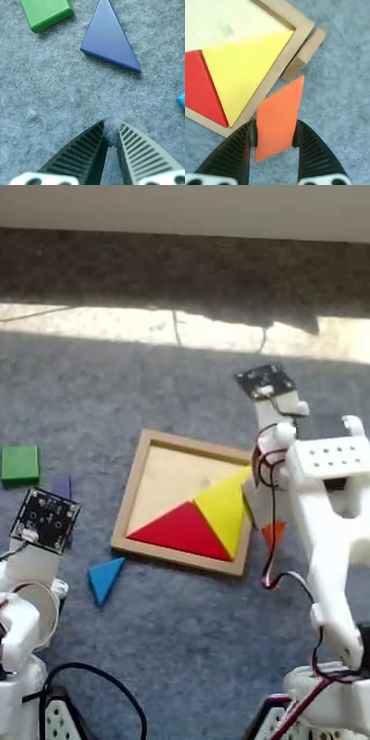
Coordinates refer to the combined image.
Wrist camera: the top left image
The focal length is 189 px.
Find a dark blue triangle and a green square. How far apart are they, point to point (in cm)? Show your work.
Dark blue triangle: pixel (109, 37), depth: about 13.1 cm
Green square: pixel (45, 9), depth: about 14.2 cm
Gap across the image: about 5.3 cm
Depth gap = 14.2 - 13.1 = 1.1 cm
Total distance = sqrt(gap across the image^2 + depth gap^2) = sqrt(5.3^2 + 1.1^2) = 5.4 cm
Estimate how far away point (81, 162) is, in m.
0.091
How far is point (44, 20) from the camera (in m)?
0.142
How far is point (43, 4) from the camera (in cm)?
14.2
